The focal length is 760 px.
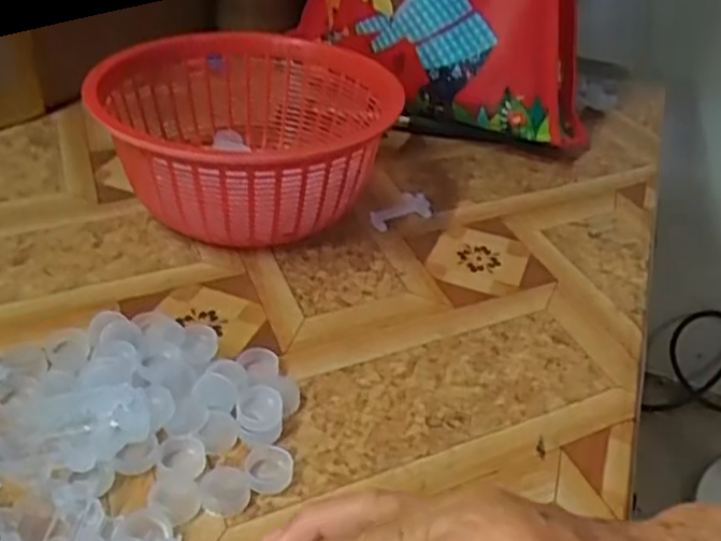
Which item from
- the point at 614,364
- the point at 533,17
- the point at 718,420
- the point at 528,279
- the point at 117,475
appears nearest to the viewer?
the point at 117,475

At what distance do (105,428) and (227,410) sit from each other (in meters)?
0.053

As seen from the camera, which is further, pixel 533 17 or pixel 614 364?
pixel 533 17

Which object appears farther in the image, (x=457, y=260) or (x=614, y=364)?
(x=457, y=260)

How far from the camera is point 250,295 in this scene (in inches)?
17.16

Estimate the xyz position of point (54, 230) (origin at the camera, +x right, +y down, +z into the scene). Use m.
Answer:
(-0.190, -0.025, 0.475)

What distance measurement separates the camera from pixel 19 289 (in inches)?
16.64

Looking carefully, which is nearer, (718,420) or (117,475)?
(117,475)

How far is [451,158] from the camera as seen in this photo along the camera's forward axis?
0.642m

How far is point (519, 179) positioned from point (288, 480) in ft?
1.226

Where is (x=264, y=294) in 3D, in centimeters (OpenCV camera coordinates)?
(-5.5, 1.4, 43.7)

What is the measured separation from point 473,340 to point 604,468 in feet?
0.337

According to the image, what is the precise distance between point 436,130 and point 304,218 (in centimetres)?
24.9

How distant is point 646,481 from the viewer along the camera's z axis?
4.980 feet

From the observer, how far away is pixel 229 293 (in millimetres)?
439

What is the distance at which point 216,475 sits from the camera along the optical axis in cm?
31.7

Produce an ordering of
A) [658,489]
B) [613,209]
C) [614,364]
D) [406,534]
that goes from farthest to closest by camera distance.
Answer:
[658,489], [613,209], [614,364], [406,534]

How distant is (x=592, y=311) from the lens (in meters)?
0.452

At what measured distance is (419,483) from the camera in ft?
1.089

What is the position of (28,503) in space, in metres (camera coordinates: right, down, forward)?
(-0.132, 0.093, 0.305)

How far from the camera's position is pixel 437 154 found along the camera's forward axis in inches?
25.35

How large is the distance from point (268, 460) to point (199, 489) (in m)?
0.034

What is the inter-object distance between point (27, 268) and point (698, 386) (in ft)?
5.656
